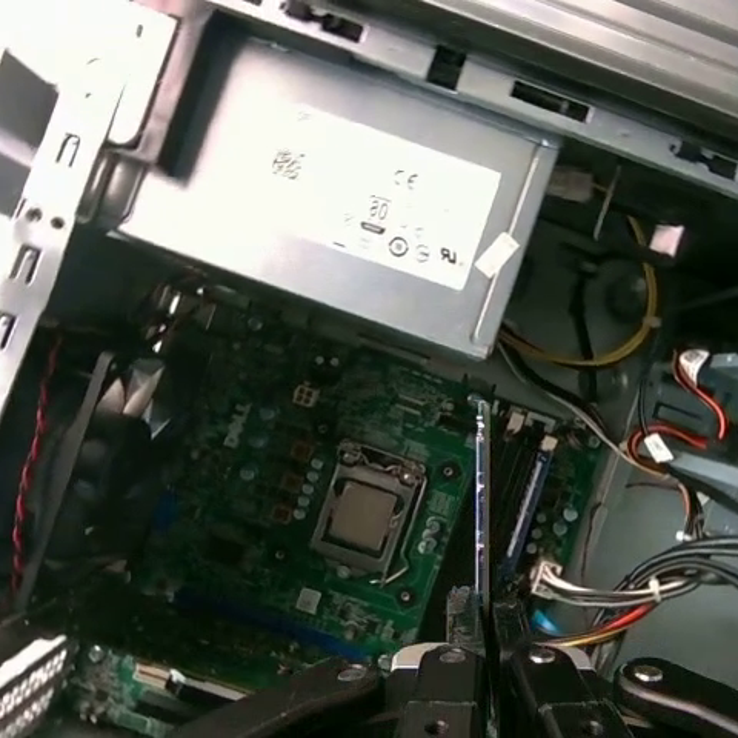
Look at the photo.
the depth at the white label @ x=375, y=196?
Approx. 206 mm.
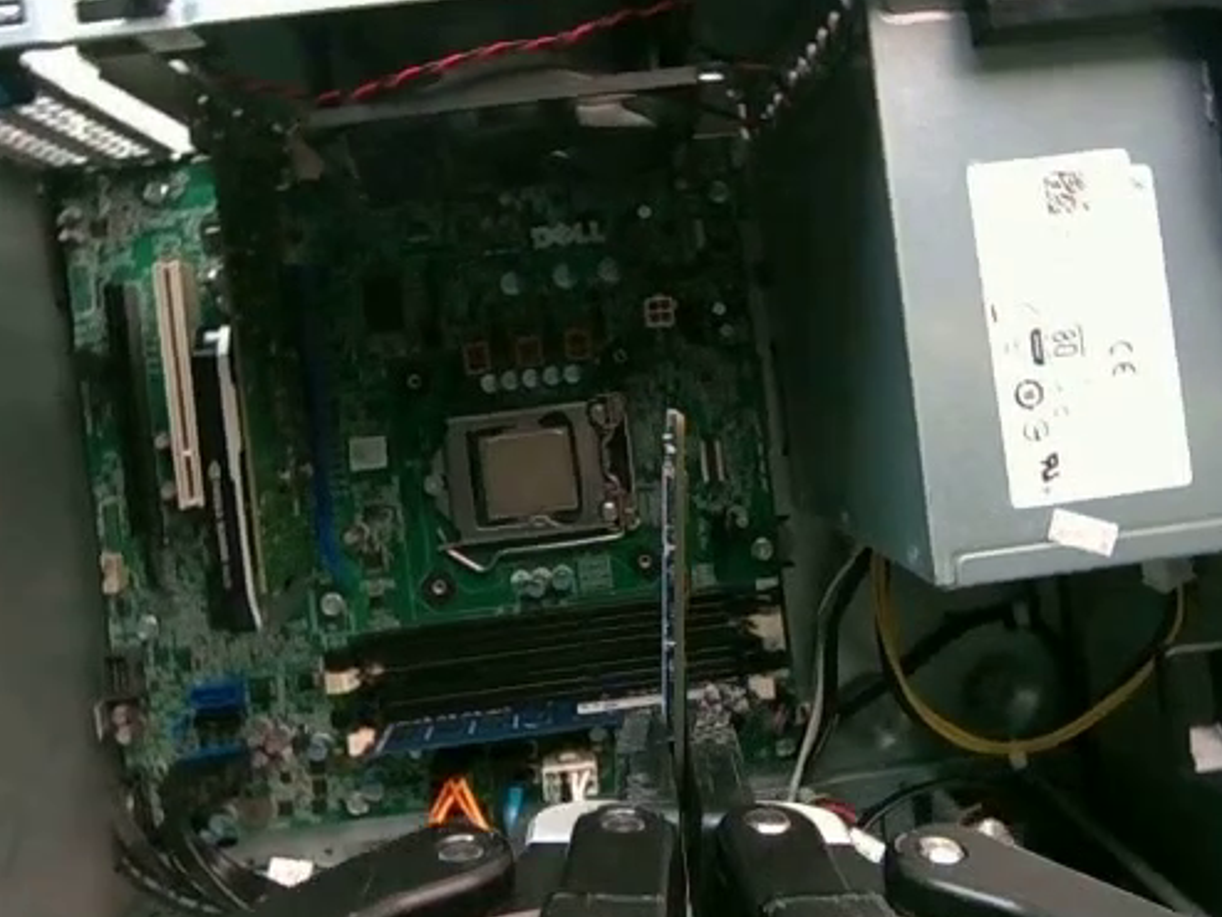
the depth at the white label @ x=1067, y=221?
Approx. 221 mm.
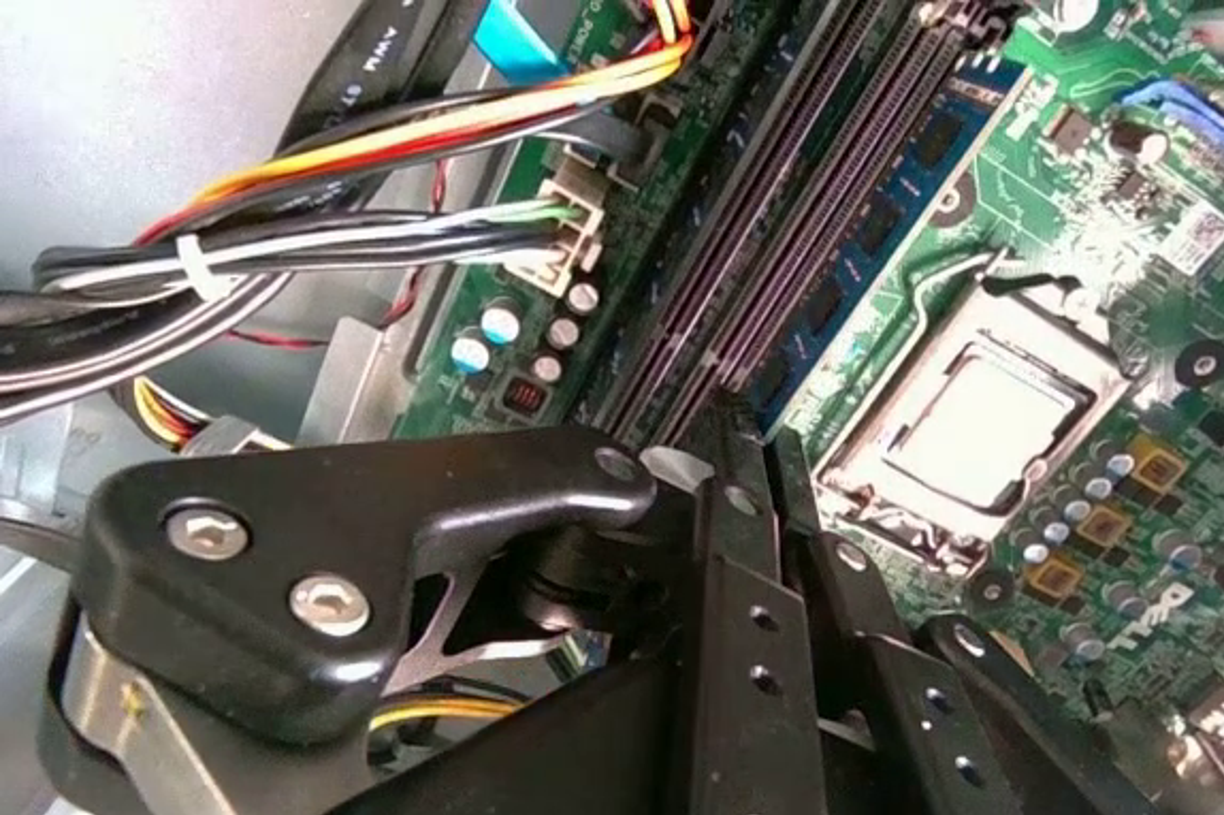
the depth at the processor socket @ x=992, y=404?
Approx. 191 mm.
